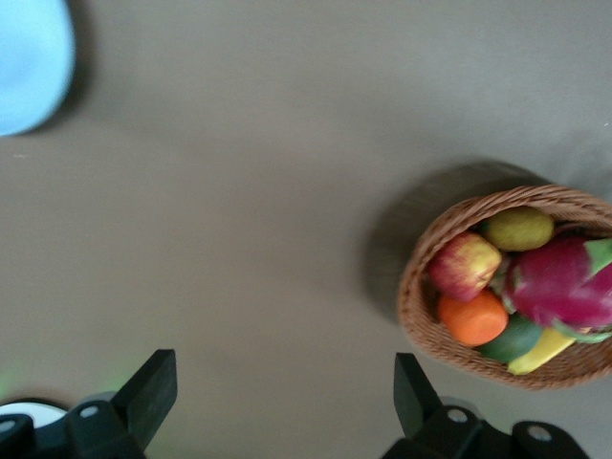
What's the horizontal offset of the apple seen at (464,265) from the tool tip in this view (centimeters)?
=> 16 right
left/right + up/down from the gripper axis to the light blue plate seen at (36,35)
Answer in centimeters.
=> 22 left, 22 up
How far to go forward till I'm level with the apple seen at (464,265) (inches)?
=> 8
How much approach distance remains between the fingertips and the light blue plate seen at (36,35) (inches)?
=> 7
